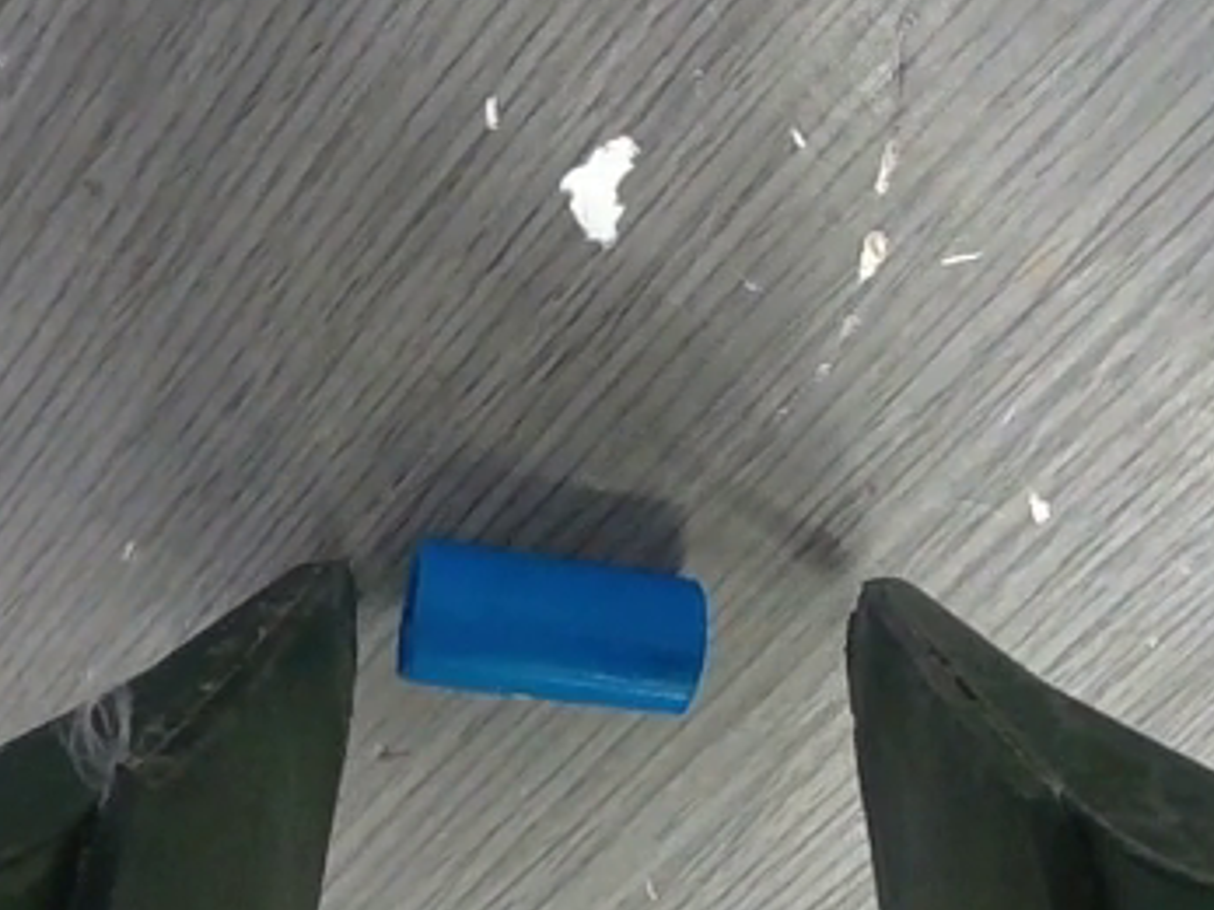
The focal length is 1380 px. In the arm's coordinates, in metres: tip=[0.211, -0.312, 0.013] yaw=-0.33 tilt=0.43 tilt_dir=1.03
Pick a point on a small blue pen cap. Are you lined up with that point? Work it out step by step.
Small blue pen cap: at (502, 621)
Going straight down, the gripper lands at: (586, 583)
Gap right in the image ≈ -0.010 m
Gap up in the image ≈ 0.002 m
Image right, in the arm's axes = (cos(yaw), sin(yaw)) = (cos(-0.33), sin(-0.33)) = (0.946, -0.324)
Image up, in the arm's axes = (-sin(yaw), cos(yaw)) = (0.324, 0.946)
Move = gap right · image right + gap up · image up = -0.010 · (0.946, -0.324) + 0.002 · (0.324, 0.946) = (-0.009, 0.005) m
Goal = tip + move = (0.211, -0.312) + (-0.009, 0.005) = (0.202, -0.307) m
Distance to move = √((-0.009)² + 0.005²) = 0.010 m
Lined up (within 0.02 m)? 0.010 < 0.02, so yes
